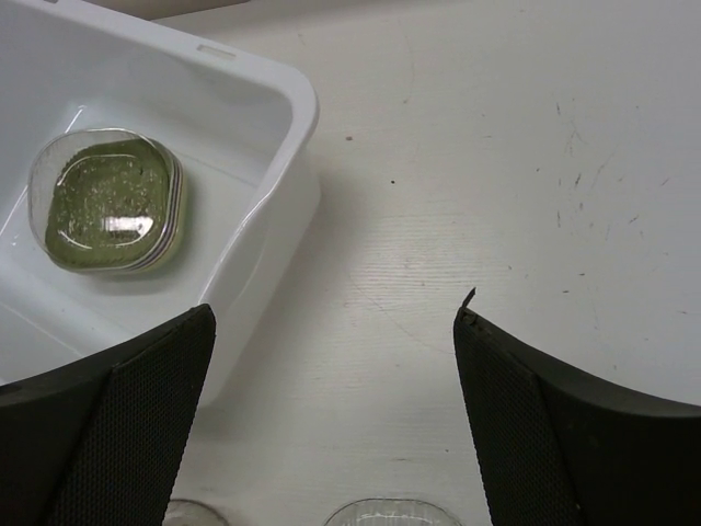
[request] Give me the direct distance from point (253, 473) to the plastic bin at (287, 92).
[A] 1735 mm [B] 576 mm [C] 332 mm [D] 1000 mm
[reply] C
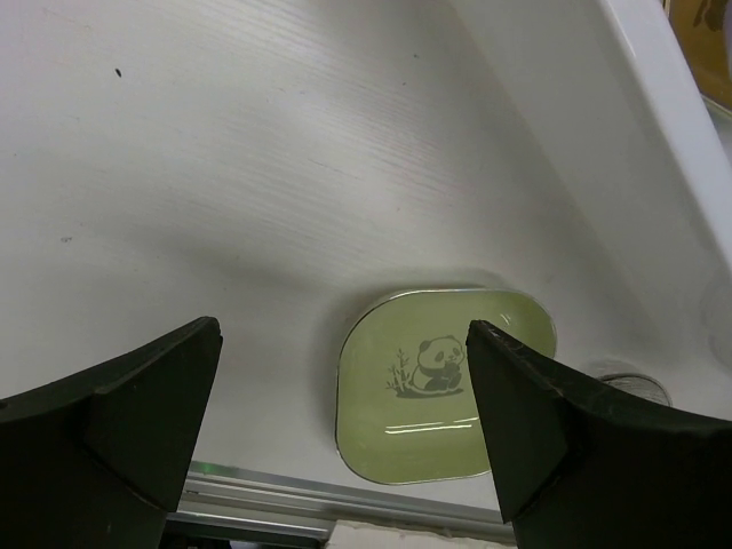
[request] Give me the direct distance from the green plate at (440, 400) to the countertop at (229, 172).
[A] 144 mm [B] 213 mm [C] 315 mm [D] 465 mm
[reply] B
